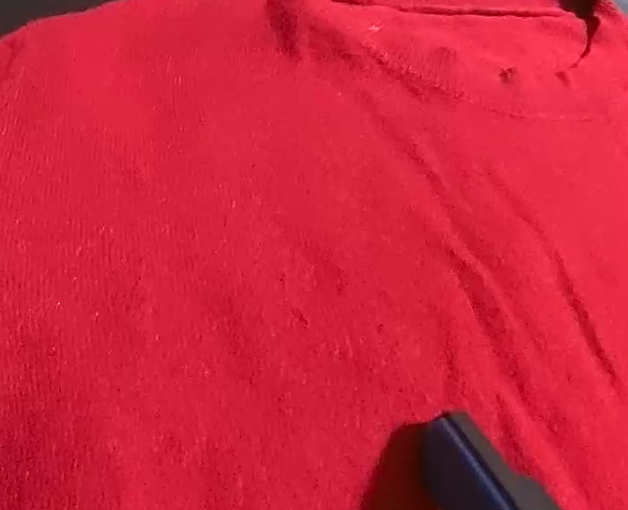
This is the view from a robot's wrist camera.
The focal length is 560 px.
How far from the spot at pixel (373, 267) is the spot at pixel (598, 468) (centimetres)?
I'd say 7.9 centimetres.
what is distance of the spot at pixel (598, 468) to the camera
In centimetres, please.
The depth is 11.9 centimetres.
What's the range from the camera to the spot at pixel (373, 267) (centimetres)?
Depth: 13.6 centimetres.
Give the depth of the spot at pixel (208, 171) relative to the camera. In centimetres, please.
The depth is 14.4 centimetres.
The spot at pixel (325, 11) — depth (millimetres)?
It's 190 millimetres away.
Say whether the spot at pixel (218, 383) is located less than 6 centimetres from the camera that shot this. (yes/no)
No.
